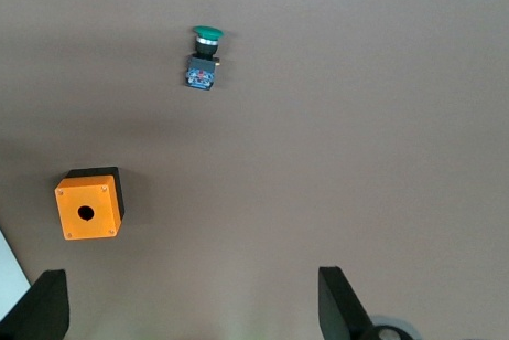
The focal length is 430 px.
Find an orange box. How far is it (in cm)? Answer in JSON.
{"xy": [88, 195], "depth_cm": 56.3}
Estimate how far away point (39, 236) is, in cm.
64.9
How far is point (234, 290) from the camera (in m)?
0.683
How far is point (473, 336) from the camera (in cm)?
71.7
